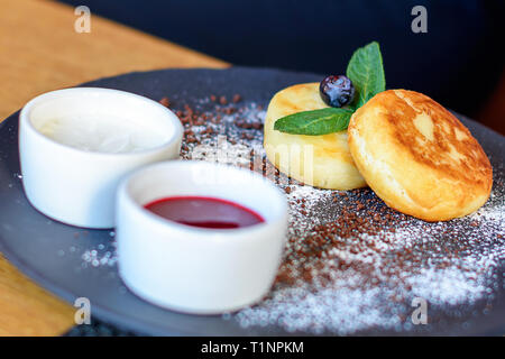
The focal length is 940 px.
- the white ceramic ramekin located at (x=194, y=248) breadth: 0.06 meters
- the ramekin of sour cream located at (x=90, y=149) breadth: 0.06 meters
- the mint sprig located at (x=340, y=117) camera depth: 0.43 meters
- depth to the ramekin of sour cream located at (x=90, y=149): 0.36 meters
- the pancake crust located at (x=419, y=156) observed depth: 0.40 meters
